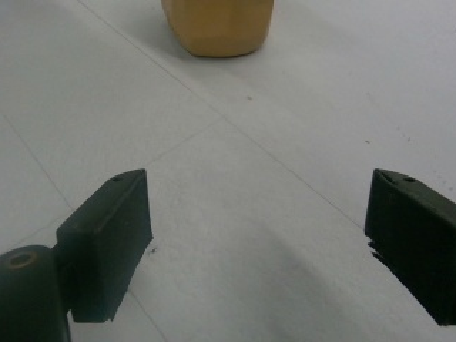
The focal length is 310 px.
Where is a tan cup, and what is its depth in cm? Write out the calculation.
Position in the image: (218, 26)
Edges: (173, 28), (268, 28)
Apparent size = 268 - 173 = 95 px
Physical size ≈ 6.3 cm
Depth = focal length * physical size / apparent size = 310 * 6.3 / 95 = 20.6 cm
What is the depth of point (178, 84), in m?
0.195
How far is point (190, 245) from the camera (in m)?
0.135
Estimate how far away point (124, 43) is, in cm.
21.6
